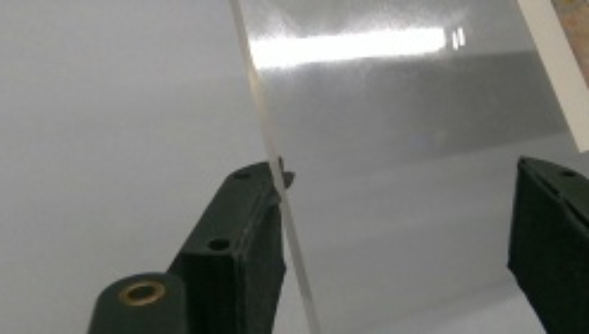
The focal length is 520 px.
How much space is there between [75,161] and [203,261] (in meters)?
0.122

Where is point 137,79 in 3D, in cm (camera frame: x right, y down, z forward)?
(-5.9, -3.3, 20.4)

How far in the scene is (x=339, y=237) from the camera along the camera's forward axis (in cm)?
16.3

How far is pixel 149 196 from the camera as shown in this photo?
0.174 metres

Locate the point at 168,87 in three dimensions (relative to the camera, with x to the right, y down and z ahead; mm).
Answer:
(-48, -31, 206)

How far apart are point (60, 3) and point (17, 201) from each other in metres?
0.096

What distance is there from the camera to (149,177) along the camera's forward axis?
7.04 inches

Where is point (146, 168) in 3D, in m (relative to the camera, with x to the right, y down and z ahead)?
(-0.050, 0.000, 0.181)

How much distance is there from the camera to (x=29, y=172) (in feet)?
0.559

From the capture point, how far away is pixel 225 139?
196mm

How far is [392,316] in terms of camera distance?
0.153 meters

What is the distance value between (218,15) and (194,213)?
0.346 feet

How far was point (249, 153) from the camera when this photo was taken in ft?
0.637

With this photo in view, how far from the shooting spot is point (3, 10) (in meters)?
0.211

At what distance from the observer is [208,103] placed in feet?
0.671
